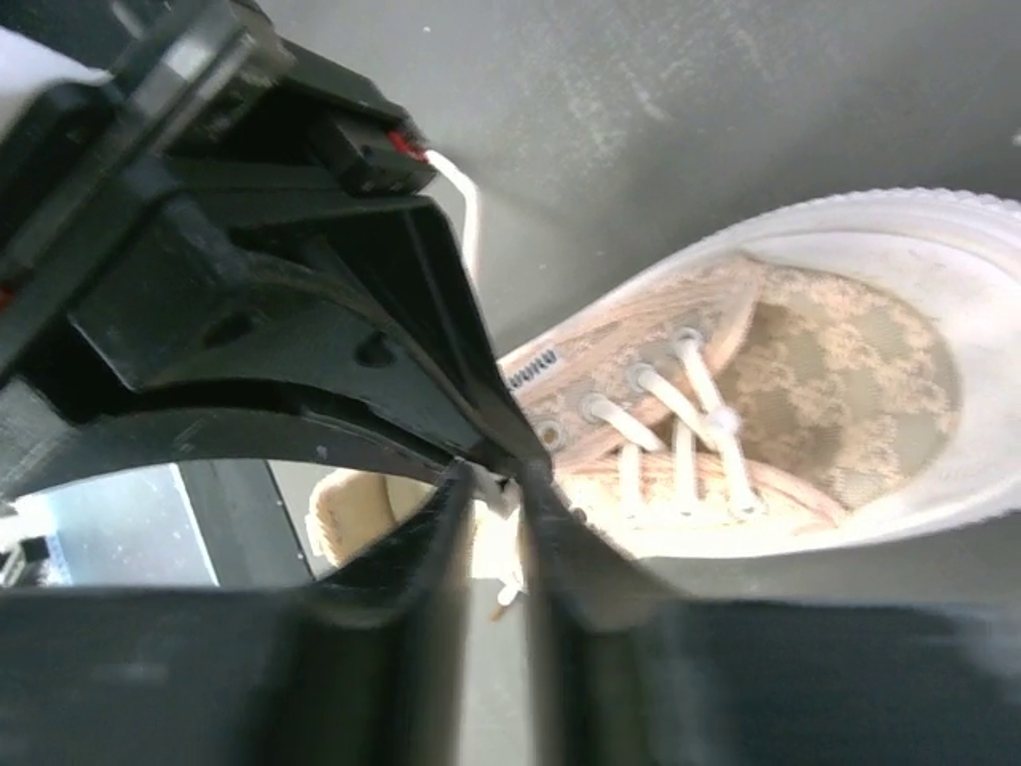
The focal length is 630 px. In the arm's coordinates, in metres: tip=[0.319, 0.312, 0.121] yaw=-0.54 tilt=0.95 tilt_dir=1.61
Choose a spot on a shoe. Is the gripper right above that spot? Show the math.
Shoe: pixel (800, 386)
Spot straight below the gripper: (506, 469)
Gap right in the image ~ 0.052 m
Gap up in the image ~ 0.018 m
Image right, in the arm's axes = (cos(yaw), sin(yaw)) = (cos(-0.54), sin(-0.54)) = (0.858, -0.514)
Image up, in the arm's axes = (-sin(yaw), cos(yaw)) = (0.514, 0.858)
Move = gap right * image right + gap up * image up = 0.052 * (0.858, -0.514) + 0.018 * (0.514, 0.858) = (0.054, -0.011) m
New position = tip + move = (0.319, 0.312) + (0.054, -0.011) = (0.373, 0.301) m
Distance to move = sqrt(0.054**2 + (-0.011)**2) = 0.055 m
Lined up (within 0.02 m)? 0.055 >= 0.02, so no
